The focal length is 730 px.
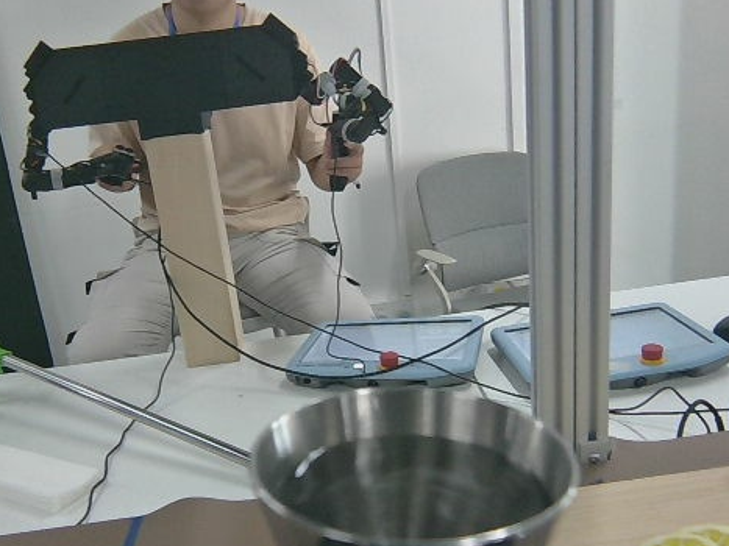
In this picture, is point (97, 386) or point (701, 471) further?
point (97, 386)

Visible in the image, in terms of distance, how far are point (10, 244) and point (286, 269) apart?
1.251 meters

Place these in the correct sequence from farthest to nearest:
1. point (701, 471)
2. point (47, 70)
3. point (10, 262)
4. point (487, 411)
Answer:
point (10, 262)
point (47, 70)
point (701, 471)
point (487, 411)

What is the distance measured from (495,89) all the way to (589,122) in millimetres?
2043

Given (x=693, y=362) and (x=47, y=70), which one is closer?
(x=693, y=362)

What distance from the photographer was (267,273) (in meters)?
1.543

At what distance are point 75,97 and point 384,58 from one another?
4.891ft

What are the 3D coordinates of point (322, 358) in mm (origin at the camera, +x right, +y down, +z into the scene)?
(-67, 136, 1152)

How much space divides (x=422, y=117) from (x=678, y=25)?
937mm

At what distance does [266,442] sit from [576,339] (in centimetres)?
40.8

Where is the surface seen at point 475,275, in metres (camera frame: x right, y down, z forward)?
(0.366, 0.008, 2.410)

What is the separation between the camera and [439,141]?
2.550 meters

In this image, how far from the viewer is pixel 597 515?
559 millimetres

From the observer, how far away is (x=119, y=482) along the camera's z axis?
2.977 feet

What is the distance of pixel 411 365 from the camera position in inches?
42.42

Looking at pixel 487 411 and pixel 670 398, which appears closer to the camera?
pixel 487 411

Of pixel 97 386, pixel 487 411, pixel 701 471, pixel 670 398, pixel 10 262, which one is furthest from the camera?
pixel 10 262

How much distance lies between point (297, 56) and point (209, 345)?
50.0 centimetres

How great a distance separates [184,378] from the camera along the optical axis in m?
1.207

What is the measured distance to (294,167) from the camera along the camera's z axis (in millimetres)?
1717

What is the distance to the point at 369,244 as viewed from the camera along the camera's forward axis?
8.570 ft

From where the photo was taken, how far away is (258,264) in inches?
61.86

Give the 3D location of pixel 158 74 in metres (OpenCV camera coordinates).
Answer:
(-0.317, -0.306, 1.121)
